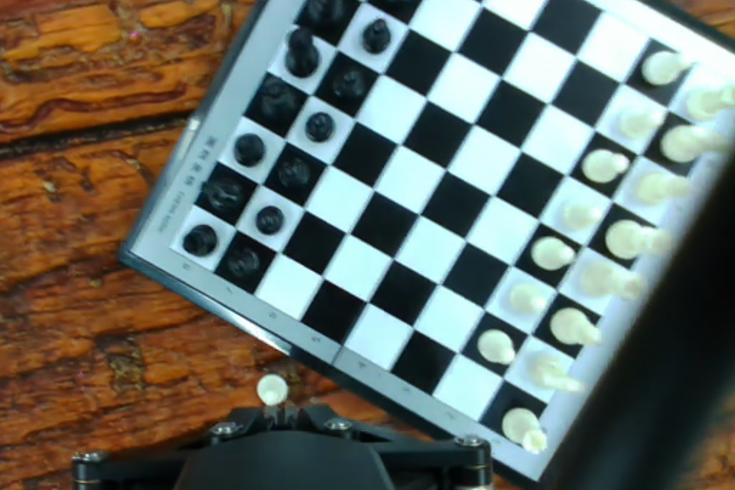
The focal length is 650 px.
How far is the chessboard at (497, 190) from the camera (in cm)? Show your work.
Actual size ≈ 21.2 cm
Edges: (235, 43), (656, 279)
Size in pixels = √((656 − 235)² + (279 − 43)²) = 483 px
Distance from the camera = focal length × actual size / size in pixels = 650 × 21.2 / 483 = 28.5 cm
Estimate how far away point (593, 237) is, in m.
0.282
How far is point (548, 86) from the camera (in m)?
0.281
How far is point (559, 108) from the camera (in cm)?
28.1
